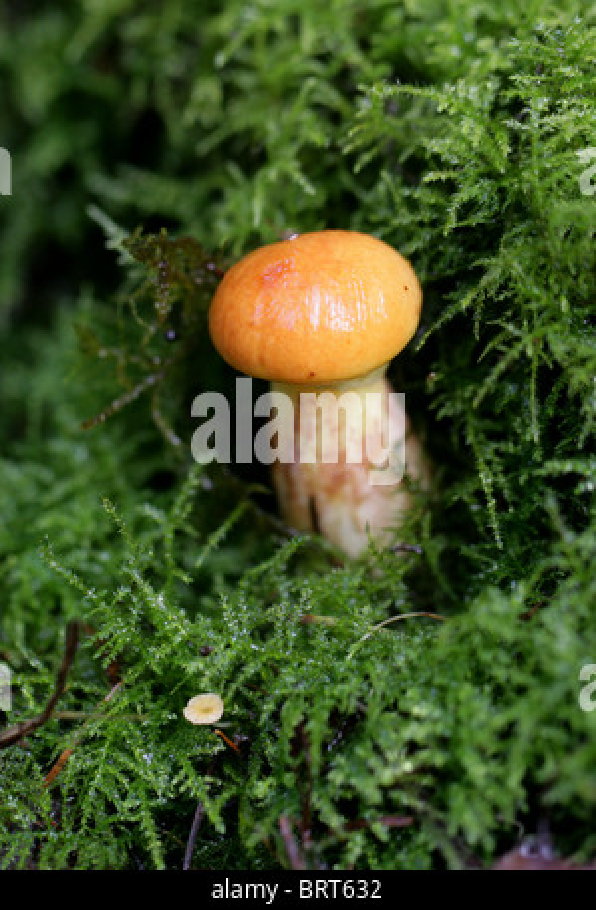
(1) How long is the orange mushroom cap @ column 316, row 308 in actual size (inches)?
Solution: Roughly 1.1 inches
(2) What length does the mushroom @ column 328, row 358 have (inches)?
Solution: Roughly 1.8 inches
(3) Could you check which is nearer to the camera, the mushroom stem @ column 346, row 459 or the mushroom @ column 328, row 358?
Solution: The mushroom
